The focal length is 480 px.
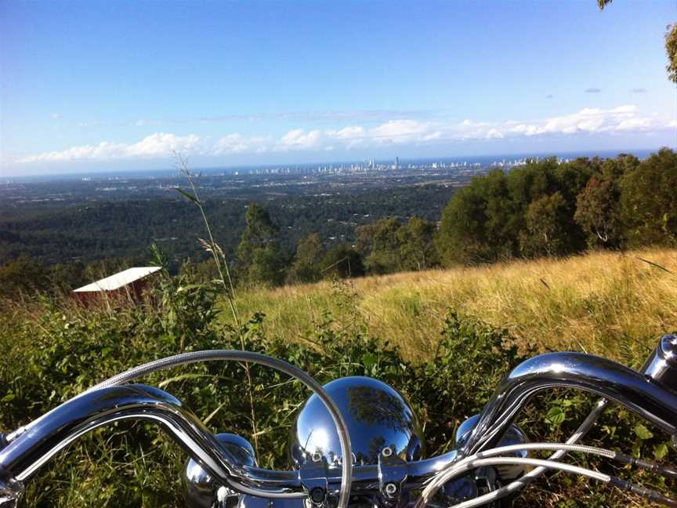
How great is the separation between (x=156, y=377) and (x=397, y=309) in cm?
245

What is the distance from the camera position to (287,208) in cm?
3534

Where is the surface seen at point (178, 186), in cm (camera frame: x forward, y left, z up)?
(214, 72, 30)

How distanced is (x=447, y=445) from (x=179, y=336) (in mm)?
1617

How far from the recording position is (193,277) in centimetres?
314

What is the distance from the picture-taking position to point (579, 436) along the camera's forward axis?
844 mm

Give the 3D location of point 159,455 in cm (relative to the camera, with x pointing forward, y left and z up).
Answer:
(231, 87, -98)

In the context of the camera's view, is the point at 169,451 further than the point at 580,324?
No

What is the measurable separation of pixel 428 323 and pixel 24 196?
31405 mm

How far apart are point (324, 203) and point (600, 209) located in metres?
18.5

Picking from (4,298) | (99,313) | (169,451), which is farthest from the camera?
(4,298)

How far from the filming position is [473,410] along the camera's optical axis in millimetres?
2385

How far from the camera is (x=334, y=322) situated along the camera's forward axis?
396 centimetres

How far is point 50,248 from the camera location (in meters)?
16.8

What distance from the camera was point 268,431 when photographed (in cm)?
213

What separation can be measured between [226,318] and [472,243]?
95.1 ft

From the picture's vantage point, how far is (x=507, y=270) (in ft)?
23.5

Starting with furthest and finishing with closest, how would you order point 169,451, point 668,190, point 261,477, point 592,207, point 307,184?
point 307,184 > point 592,207 > point 668,190 > point 169,451 > point 261,477

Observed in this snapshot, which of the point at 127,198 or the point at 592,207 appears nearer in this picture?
the point at 127,198

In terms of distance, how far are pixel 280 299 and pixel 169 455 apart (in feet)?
14.1

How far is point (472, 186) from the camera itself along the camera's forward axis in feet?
108

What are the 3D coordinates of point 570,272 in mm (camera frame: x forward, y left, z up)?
(5574, -2716, -216)

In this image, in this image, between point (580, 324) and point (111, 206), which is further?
point (111, 206)
